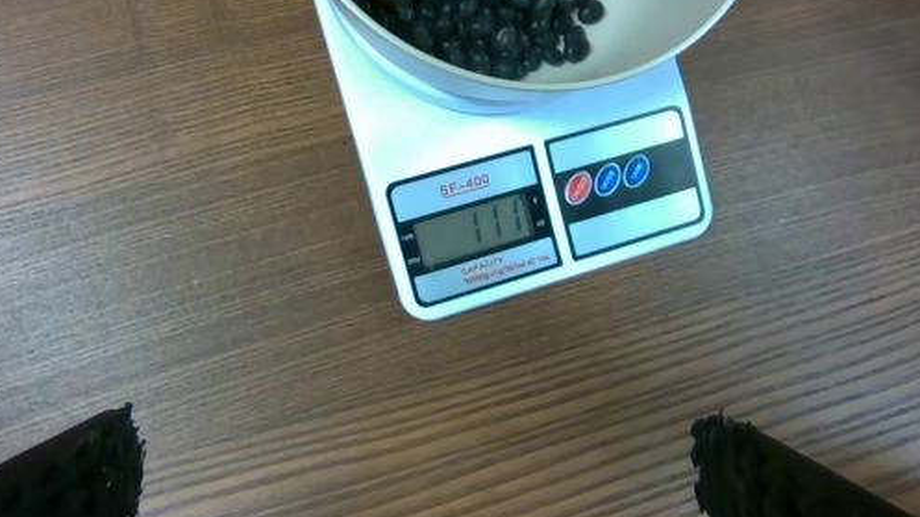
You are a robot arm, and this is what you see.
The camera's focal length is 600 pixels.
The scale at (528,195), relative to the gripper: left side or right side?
right
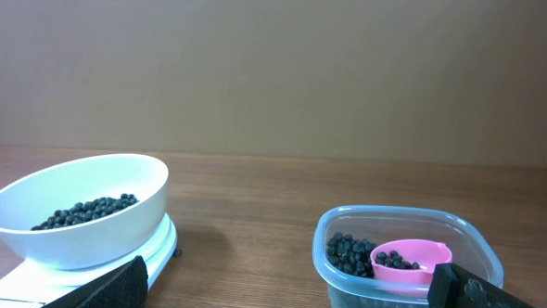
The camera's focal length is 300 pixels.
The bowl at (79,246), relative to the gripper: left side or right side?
left
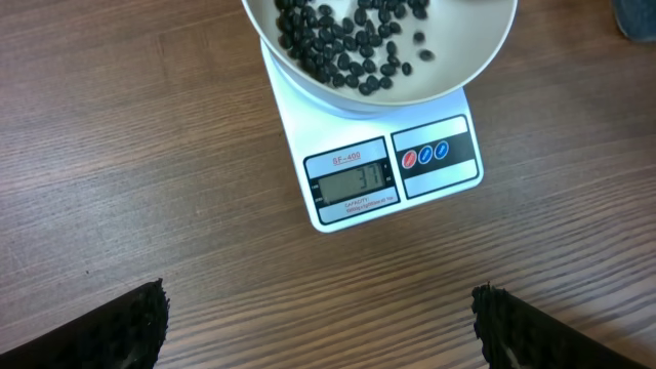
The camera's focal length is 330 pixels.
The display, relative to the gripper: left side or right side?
right
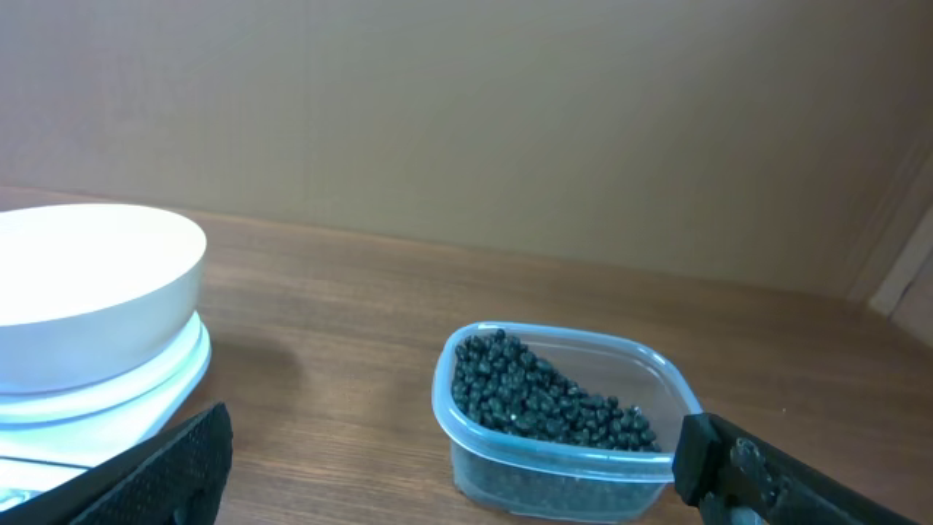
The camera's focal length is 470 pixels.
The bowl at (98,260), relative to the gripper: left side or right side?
left
